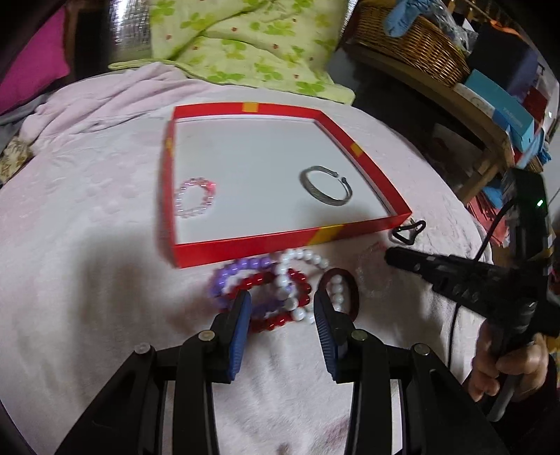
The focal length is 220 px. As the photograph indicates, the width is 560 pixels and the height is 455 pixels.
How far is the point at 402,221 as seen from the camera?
0.242 m

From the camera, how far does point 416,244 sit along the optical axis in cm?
24.6

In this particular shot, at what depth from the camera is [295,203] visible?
0.724 feet

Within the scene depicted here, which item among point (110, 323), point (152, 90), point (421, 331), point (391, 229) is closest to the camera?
point (110, 323)

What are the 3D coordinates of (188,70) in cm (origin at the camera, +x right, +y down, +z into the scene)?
(-24.8, -46.4, 40.9)

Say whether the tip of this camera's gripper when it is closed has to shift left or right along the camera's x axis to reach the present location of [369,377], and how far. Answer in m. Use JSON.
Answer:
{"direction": "right", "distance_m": 0.028}

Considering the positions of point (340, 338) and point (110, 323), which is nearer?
point (340, 338)

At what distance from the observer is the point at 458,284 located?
98 millimetres

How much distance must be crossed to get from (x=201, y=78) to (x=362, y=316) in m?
0.638

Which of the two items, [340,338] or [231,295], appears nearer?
[340,338]

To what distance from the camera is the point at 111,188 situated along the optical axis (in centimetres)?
18.0

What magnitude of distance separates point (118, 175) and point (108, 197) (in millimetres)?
36

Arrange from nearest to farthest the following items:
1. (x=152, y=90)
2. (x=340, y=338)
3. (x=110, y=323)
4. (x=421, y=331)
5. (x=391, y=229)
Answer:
(x=340, y=338), (x=110, y=323), (x=421, y=331), (x=391, y=229), (x=152, y=90)

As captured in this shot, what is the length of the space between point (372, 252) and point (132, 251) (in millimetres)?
232

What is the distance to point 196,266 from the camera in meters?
0.162

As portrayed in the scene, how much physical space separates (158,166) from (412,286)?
323 millimetres

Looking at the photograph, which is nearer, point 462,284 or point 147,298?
point 462,284

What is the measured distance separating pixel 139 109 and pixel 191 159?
26.3cm

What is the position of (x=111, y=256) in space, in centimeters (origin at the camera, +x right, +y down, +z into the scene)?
(-14.5, 1.4, 14.3)

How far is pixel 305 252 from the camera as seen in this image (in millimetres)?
188

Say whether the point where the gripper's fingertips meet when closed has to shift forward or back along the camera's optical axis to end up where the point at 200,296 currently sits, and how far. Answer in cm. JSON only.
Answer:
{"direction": "forward", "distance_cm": 1.9}

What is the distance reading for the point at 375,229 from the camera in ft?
0.742

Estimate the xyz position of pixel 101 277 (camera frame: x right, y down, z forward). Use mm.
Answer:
(-147, 31, 130)

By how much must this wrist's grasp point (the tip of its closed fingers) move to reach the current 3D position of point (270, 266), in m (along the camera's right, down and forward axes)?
(-0.008, -0.013, 0.044)

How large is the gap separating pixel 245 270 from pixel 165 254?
0.069 metres

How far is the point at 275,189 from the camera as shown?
22.5 cm

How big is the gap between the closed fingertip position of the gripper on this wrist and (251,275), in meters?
0.045
